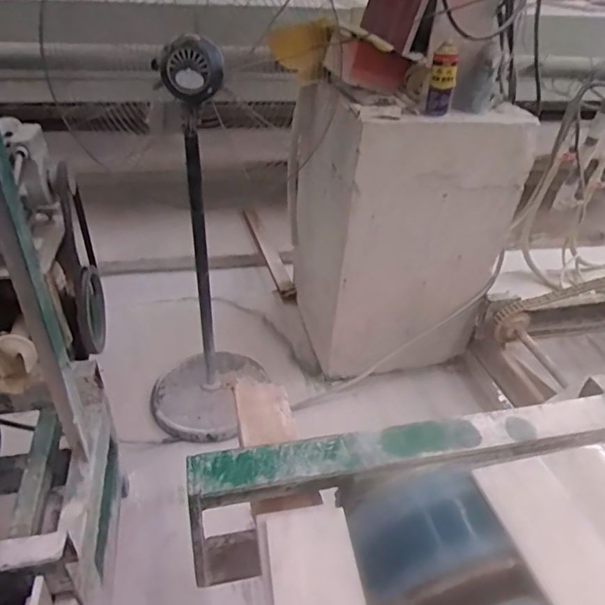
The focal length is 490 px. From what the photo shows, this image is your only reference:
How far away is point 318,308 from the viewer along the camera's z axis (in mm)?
1876

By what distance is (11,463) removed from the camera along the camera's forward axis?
1245mm

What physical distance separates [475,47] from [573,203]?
4.077ft

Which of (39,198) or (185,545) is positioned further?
(185,545)

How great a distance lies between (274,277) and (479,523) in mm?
1646

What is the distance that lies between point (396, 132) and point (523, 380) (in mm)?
972

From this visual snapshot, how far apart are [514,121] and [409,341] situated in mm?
746

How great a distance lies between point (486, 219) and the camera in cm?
148.4

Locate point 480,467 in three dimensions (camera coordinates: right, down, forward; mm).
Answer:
(232, 215, 641)

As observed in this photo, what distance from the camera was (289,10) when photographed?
1.555 m

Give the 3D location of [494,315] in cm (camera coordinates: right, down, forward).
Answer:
(63.0, 4.2, 161.2)

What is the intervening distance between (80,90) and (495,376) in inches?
78.58

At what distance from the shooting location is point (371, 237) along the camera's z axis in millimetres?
1449

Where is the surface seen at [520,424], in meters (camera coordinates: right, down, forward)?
(0.330, 0.185, 0.743)

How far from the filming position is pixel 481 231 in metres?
1.503

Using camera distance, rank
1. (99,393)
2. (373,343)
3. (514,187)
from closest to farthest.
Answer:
1. (99,393)
2. (514,187)
3. (373,343)

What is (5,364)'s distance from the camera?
0.954 meters

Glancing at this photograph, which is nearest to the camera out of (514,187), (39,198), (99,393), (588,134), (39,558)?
(39,558)

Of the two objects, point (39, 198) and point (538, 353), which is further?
point (538, 353)

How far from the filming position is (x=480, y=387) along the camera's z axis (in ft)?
5.842

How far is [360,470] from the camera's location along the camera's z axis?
66.7cm

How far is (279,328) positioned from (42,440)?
1.079 m

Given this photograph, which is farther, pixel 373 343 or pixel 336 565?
pixel 373 343
